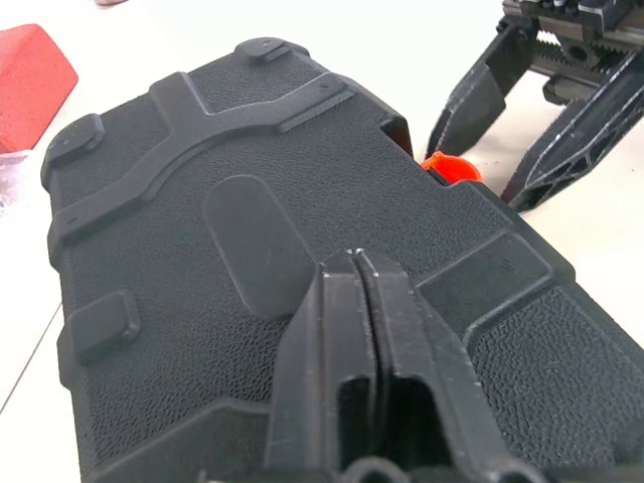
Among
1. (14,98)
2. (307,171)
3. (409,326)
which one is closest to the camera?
(409,326)

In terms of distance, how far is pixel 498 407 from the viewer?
0.090 m

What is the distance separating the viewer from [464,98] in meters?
0.170

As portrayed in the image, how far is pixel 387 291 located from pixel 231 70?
159 mm

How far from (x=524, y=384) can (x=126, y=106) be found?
20.0 centimetres

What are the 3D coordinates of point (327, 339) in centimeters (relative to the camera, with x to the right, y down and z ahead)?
(0.1, 1.5, 6.1)

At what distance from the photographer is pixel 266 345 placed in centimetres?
10.6

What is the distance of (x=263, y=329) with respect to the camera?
10.9 cm

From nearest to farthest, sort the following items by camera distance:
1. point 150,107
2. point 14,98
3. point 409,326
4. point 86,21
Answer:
point 409,326 → point 150,107 → point 14,98 → point 86,21

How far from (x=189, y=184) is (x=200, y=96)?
5.6 centimetres

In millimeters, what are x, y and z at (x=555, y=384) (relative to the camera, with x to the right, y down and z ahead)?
(54, 33, 91)

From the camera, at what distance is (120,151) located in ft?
0.561

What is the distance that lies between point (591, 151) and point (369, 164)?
77mm

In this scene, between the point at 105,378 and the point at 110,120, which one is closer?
the point at 105,378

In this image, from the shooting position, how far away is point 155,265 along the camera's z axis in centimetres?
13.1

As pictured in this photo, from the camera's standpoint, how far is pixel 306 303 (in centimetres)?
7.2

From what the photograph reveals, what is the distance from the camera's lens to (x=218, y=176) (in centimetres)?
14.9

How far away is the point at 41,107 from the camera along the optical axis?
0.308m

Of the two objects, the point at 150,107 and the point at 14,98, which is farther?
the point at 14,98

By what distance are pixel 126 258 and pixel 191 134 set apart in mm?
60

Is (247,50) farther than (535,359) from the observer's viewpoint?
Yes

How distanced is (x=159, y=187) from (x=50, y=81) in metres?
0.260

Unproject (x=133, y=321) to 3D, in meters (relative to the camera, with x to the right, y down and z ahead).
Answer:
(-0.057, 0.024, 0.119)
